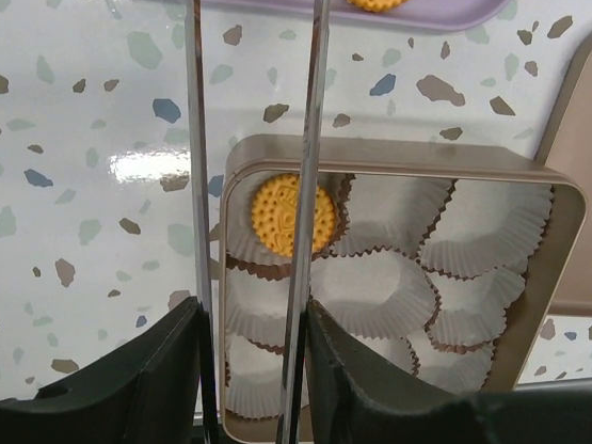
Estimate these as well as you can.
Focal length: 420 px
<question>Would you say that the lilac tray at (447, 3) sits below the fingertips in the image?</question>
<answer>no</answer>
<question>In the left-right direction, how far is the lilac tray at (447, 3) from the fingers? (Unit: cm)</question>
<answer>9.7 to the right</answer>
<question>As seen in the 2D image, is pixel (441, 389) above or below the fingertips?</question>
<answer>below</answer>
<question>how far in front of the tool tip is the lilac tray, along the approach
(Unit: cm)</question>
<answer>14.9</answer>
